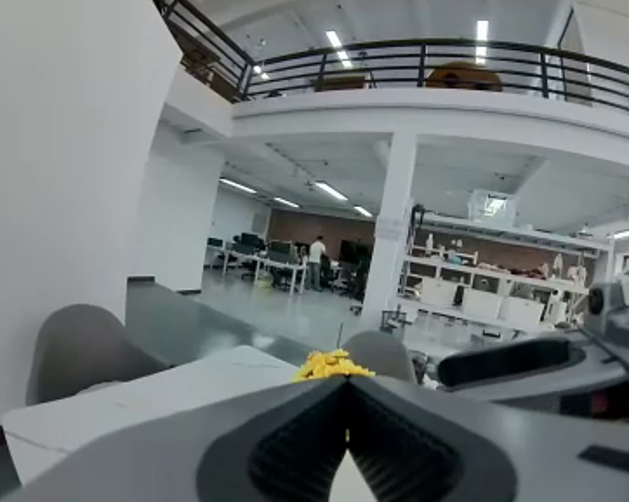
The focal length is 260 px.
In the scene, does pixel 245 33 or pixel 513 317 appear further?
pixel 245 33

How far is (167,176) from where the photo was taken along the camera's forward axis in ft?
12.931

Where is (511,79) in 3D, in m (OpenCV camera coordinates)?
(2.235, -2.018, 2.212)

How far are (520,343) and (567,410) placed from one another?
0.093 meters

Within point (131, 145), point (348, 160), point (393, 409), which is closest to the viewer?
point (393, 409)

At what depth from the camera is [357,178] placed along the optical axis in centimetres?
455.6

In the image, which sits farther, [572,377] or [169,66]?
[169,66]

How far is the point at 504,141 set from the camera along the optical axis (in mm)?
1876

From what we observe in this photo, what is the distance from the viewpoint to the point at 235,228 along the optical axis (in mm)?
5709

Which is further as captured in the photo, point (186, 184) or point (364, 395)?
point (186, 184)

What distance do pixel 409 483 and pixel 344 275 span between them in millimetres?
5192

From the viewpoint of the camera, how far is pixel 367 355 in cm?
104.5

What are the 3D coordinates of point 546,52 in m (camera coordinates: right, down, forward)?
(2.428, -2.157, 1.766)

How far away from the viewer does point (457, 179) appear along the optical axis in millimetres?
3639

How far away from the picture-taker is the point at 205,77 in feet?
10.488

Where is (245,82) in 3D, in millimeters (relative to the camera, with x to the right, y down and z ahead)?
(-1085, -2540, 3561)

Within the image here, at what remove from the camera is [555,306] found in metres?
1.925

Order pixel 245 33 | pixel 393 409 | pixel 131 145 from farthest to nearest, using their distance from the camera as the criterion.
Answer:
pixel 245 33 → pixel 131 145 → pixel 393 409

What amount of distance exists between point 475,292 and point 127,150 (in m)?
2.704

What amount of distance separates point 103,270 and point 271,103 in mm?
2673

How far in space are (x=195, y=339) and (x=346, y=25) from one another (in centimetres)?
624.7

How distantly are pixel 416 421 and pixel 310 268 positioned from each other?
5301 millimetres

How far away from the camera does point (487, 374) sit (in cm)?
16.0
